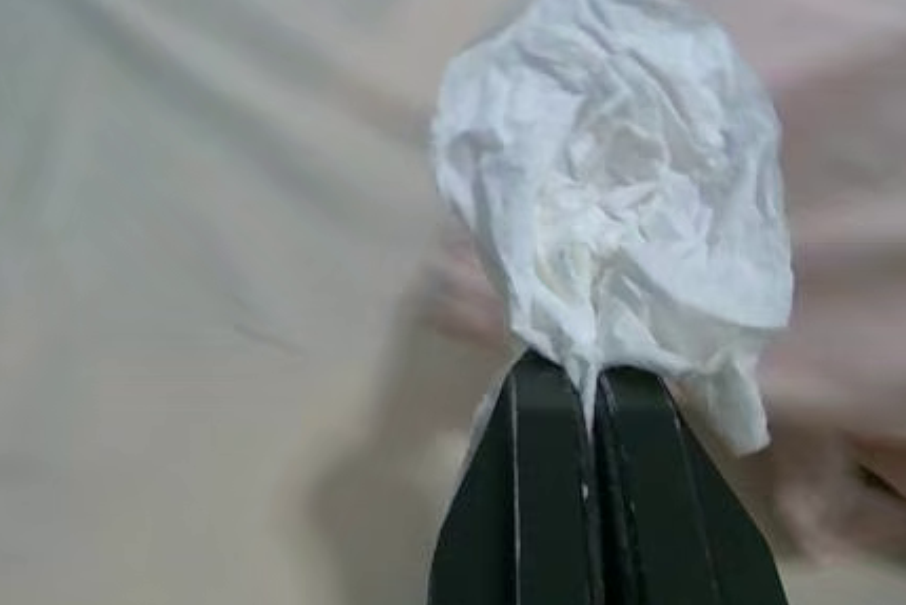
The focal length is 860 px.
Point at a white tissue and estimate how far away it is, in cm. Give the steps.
Pixel: (609, 133)
Opposite edges: (435, 168), (784, 226)
Size in the image = sqrt((784 - 435)^2 + (226 - 168)^2) = 354 px
Actual size: about 4.8 cm
Distance from the camera = focal length * actual size / size in the image = 860 * 4.8 / 354 = 11.7 cm
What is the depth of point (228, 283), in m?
0.301
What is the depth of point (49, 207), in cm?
34.2
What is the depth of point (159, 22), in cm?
43.1
